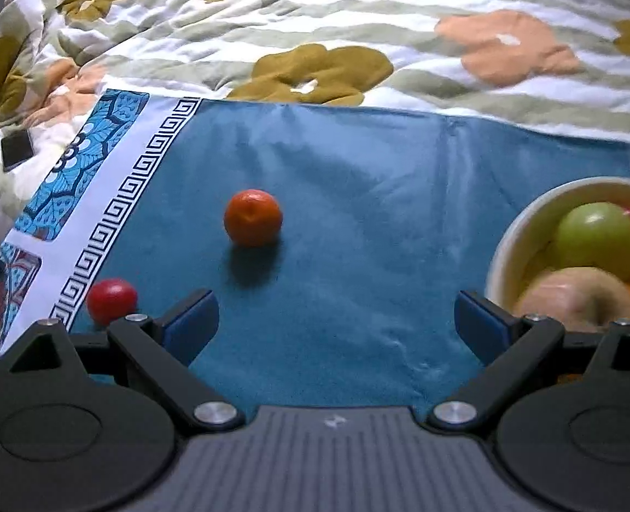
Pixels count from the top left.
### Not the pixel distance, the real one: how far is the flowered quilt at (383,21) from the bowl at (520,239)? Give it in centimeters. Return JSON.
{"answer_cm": 68.0}

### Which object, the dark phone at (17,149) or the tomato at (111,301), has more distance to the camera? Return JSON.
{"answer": "dark phone"}

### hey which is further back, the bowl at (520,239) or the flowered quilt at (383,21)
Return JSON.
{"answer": "flowered quilt"}

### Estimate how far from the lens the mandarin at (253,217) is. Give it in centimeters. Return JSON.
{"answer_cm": 24.3}

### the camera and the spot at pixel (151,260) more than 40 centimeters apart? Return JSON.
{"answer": false}

